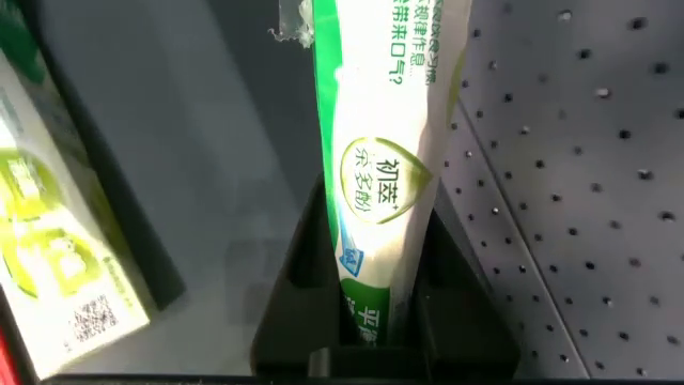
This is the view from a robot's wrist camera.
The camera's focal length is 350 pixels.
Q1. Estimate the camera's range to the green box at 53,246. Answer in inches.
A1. 5 inches

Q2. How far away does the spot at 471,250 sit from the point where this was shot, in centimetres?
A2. 30 centimetres

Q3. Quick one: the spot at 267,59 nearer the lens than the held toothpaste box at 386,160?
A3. No

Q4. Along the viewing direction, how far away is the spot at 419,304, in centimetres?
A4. 8 centimetres

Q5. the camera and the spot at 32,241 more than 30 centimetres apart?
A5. No

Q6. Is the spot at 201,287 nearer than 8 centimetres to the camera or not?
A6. No

